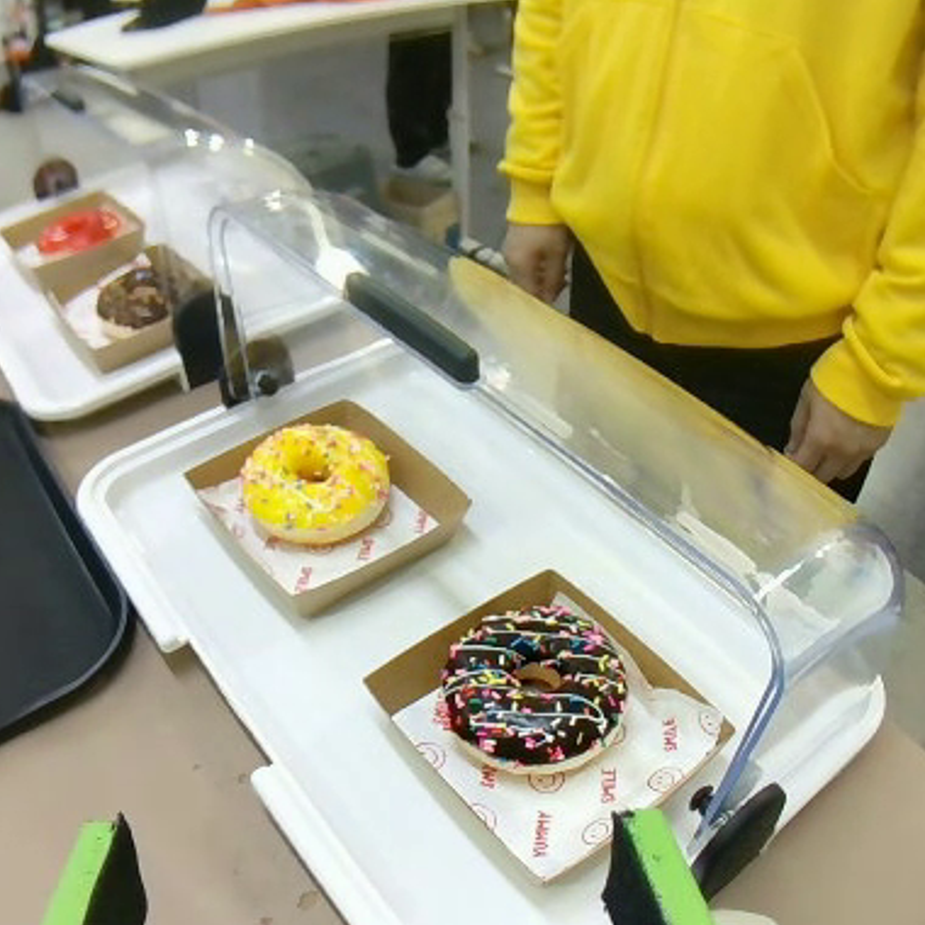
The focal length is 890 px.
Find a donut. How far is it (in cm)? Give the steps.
Position in the image: (534, 685)
Opposite edges: (441, 690), (626, 690)
Size in pixels = 626 - 441 = 185 px
True size ~ 9.4 cm
Depth = focal length * true size / size in pixels = 890 * 9.4 / 185 = 45.2 cm
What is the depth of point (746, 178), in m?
0.567
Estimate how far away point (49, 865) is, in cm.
42.7
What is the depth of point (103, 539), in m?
0.552
